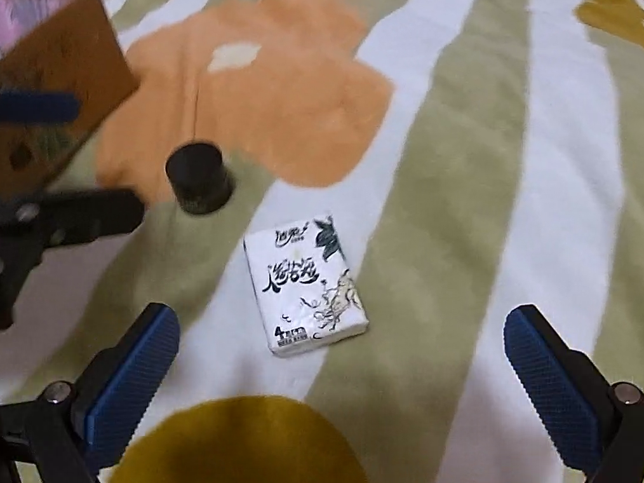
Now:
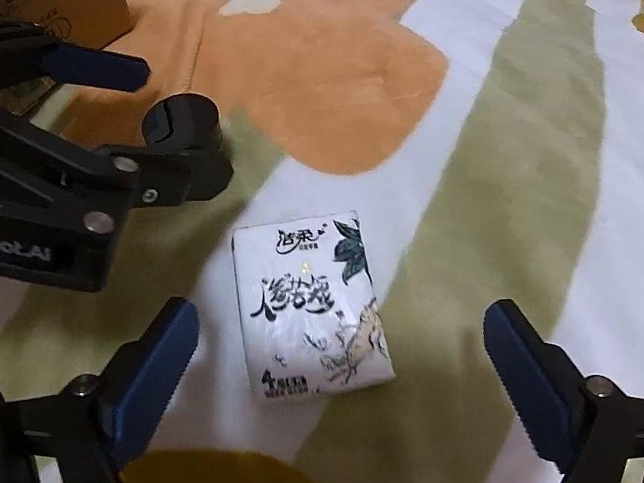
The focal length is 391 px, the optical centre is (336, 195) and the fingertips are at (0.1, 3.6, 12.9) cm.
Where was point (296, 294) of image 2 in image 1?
[292, 272]
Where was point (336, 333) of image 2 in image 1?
[322, 295]
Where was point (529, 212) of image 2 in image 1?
[465, 196]
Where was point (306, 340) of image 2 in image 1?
[302, 302]
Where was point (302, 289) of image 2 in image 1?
[296, 268]
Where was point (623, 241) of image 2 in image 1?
[549, 207]
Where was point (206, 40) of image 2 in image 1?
[202, 93]
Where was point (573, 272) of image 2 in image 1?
[506, 236]
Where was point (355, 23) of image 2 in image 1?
[319, 64]
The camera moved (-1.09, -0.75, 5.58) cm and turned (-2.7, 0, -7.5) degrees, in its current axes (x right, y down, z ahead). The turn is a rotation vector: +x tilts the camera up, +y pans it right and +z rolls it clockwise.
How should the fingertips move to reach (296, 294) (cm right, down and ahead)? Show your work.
In image 1: (292, 272)
Lens distortion: small
With the camera's turn undone = (292, 272) rotated by (2.7, 0, 7.5) degrees = (284, 247)
Shift in y = 247 - 294 = -47 px
Pixels from centre = 247 - 195 = 52 px
Depth = (focal length * move down - pixels from centre * move ahead) / shift = (391 * (-0.75) - 52 * 5.58) / (-47) = (-293.25 - 290.16) / (-47) = -583.41 / (-47) = 12.4 cm
Right of the camera = (x - centre x) * depth / focal length = (296 - 336) * 12.4 / 391 = -1.3 cm
Down from the camera = (y - centre y) * depth / focal length = (294 - 195) * 12.4 / 391 = 3.1 cm
From the fingertips = (right, down, depth) - fingertips = (-1.3, 3.1, 12.4) - (0.1, 3.6, 12.9) = (-1.4, -0.5, -0.5) cm
Between the fingers? yes
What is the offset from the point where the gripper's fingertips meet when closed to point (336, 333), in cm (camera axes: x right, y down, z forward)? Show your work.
In image 1: (322, 295)
Lens distortion: small
With the camera's turn undone = (322, 295) rotated by (2.7, 0, 7.5) degrees = (311, 273)
Shift in y = 273 - 333 = -60 px
Pixels from centre = 273 - 195 = 78 px
Depth = (focal length * move down - pixels from centre * move ahead) / shift = (391 * (-0.75) - 78 * 5.58) / (-60) = (-293.25 - 435.24) / (-60) = -728.49 / (-60) = 12.1 cm
Right of the camera: about 0.0 cm
Down from the camera: about 4.5 cm
From the fingertips = (right, down, depth) - fingertips = (0.0, 4.5, 12.1) - (0.1, 3.6, 12.9) = (-0.1, 0.9, -0.8) cm
Between the fingers? yes
